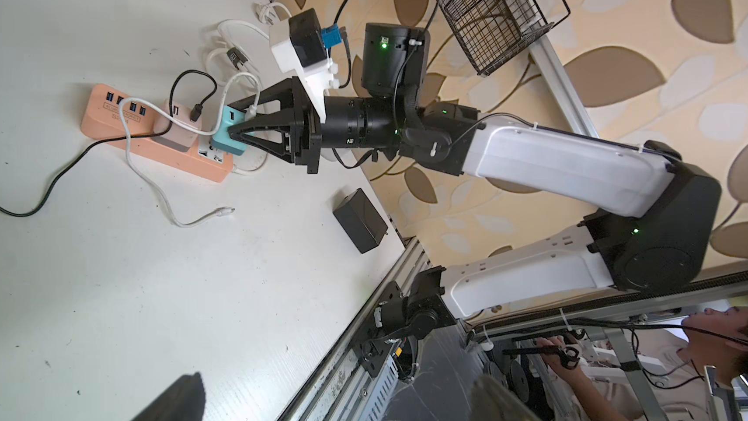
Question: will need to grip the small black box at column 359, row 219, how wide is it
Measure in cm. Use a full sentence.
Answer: The small black box at column 359, row 219 measures 10.4 cm across.

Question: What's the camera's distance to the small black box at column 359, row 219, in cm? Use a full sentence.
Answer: Looking through the camera, the small black box at column 359, row 219 is about 55.3 cm away.

